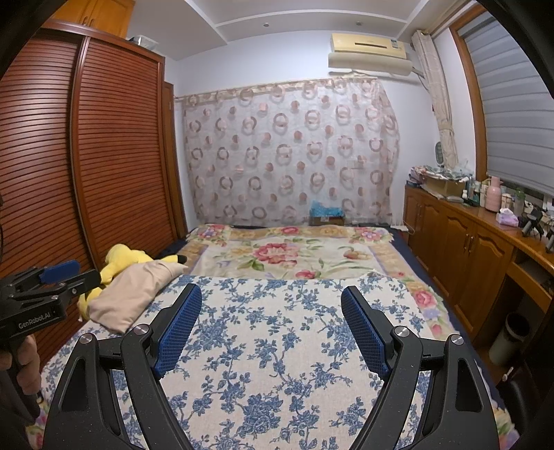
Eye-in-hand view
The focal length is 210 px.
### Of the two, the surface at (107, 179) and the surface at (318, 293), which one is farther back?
the surface at (107, 179)

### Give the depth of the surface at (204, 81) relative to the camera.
190.8 centimeters

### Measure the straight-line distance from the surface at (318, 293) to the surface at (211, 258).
89.3 centimeters

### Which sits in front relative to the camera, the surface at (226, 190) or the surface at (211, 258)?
the surface at (211, 258)

